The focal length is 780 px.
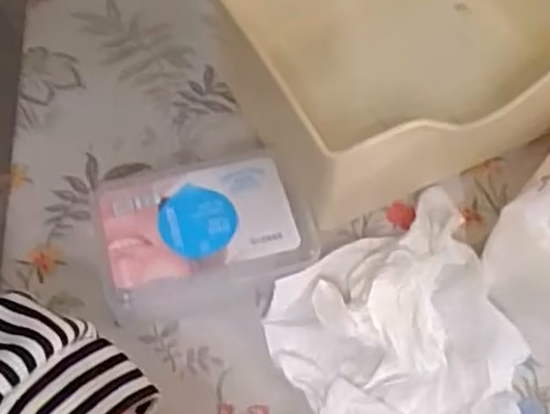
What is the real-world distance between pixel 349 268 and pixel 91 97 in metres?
0.166

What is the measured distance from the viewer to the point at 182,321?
33.4cm

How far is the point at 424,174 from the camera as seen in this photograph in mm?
363

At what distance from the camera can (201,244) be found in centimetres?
32.1

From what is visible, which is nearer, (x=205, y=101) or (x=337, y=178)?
(x=337, y=178)

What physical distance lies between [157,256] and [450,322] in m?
0.127

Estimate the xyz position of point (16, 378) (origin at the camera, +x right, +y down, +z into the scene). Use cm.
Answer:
(-8.2, 5.4, 23.9)

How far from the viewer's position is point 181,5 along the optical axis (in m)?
0.437

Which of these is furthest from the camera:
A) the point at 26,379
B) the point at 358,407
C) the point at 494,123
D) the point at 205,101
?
the point at 205,101

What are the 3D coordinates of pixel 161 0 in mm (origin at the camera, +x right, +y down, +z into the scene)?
(-64, -116, 440)

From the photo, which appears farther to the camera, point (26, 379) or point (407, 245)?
point (407, 245)

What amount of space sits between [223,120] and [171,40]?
0.060m

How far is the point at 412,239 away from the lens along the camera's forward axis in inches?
13.29

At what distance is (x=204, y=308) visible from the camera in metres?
0.333

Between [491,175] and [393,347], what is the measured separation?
0.363ft

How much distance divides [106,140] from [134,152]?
0.016 m

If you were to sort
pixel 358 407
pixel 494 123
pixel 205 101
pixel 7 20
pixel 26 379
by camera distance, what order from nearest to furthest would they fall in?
pixel 26 379, pixel 358 407, pixel 494 123, pixel 205 101, pixel 7 20

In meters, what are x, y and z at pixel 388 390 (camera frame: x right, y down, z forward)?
(0.046, 0.074, 0.318)

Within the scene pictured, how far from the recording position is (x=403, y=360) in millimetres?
321

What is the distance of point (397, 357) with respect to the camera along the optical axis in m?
0.322

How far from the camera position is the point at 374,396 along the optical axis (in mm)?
315

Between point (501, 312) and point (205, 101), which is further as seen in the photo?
point (205, 101)
